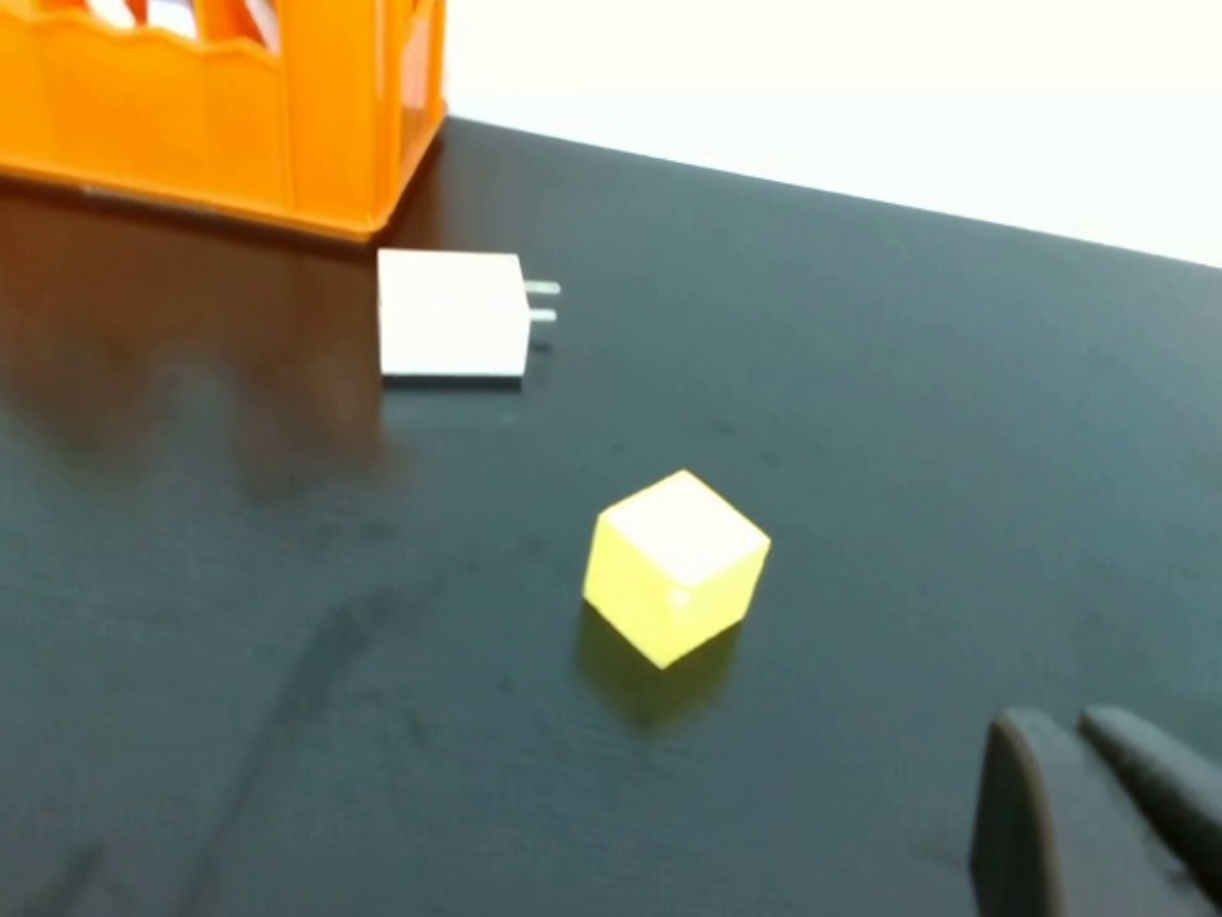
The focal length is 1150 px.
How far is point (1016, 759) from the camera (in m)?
0.105
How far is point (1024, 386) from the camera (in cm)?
48.1
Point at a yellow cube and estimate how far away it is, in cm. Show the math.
Pixel: (673, 566)
Edge pixels: (614, 627), (730, 504)
Size in the image = sqrt((730 - 614)**2 + (627 - 504)**2) = 169 px
Actual size ~ 5.0 cm
Distance = focal length * actual size / size in the image = 1150 * 5.0 / 169 = 34.0 cm
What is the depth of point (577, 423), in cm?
41.3
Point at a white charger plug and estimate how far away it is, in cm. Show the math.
Pixel: (455, 316)
Edge pixels: (464, 377), (469, 253)
Size in the image = sqrt((469 - 464)**2 + (377 - 253)**2) = 124 px
Actual size ~ 4.7 cm
Distance = focal length * actual size / size in the image = 1150 * 4.7 / 124 = 43.6 cm
